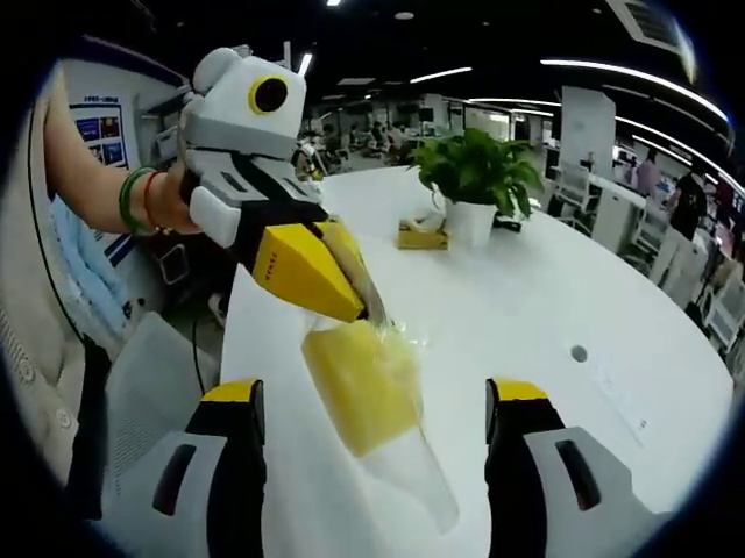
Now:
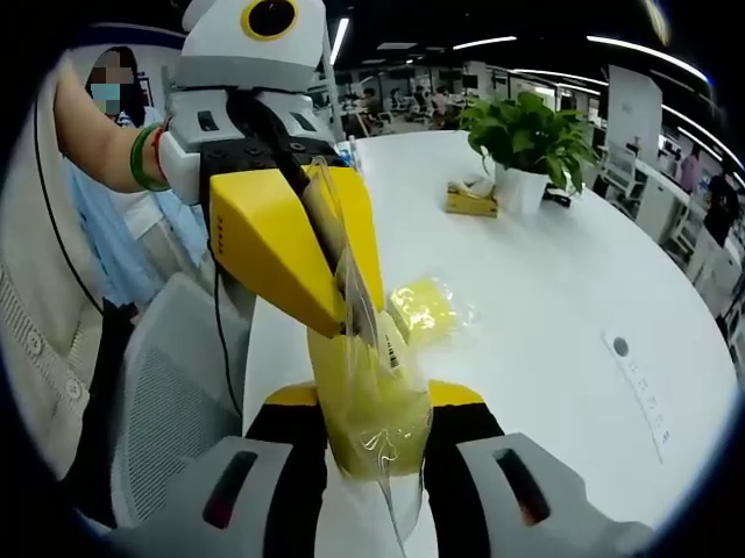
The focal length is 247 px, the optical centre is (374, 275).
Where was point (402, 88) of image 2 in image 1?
[360, 124]
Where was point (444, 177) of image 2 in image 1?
[395, 215]
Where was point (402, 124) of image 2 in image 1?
[359, 161]
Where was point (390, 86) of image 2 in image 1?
[349, 122]
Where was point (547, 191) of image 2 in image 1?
[497, 219]
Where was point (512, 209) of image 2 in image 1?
[463, 240]
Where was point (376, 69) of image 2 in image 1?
[336, 105]
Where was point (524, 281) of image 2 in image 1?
[475, 307]
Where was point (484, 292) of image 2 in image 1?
[437, 321]
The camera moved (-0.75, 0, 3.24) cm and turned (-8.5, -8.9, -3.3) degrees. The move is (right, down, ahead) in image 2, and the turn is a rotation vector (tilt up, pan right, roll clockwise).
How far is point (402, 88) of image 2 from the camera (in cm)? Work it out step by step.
Match in image 1: (360, 124)
Lens distortion: too large to triangulate
Depth by eye ≈ 425.1 cm
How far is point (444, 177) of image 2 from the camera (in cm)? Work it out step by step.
Match in image 1: (395, 215)
Lens distortion: too large to triangulate
Depth by eye ≈ 78.4 cm
